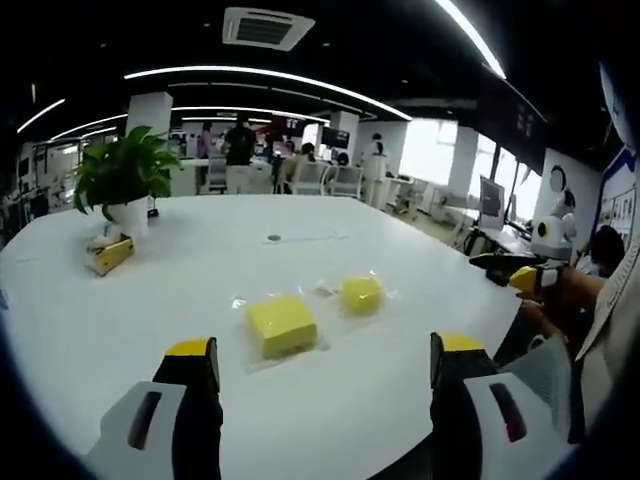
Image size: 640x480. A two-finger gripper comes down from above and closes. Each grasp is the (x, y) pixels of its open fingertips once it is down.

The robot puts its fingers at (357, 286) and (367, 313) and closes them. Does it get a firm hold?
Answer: Yes

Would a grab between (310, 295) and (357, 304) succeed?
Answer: No

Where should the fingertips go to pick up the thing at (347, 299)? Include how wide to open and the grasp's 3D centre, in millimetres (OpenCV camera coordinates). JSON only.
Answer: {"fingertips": [[338, 292], [381, 302]], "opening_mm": 89, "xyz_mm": [71, 114, 404]}

